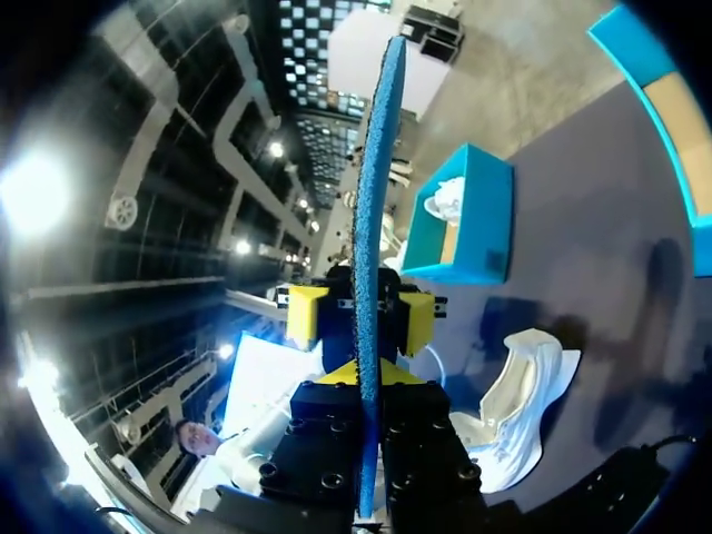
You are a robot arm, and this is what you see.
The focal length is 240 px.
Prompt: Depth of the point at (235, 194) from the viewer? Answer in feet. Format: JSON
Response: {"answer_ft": 17.3}

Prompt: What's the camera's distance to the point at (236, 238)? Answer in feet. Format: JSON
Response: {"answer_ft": 19.3}

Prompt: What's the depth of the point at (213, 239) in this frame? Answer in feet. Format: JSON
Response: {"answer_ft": 16.5}

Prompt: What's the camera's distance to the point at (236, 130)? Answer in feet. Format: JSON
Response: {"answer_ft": 14.1}

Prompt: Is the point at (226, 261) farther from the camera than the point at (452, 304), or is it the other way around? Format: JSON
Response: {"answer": "point at (226, 261)"}

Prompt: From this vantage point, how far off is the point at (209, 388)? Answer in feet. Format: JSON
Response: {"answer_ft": 16.9}

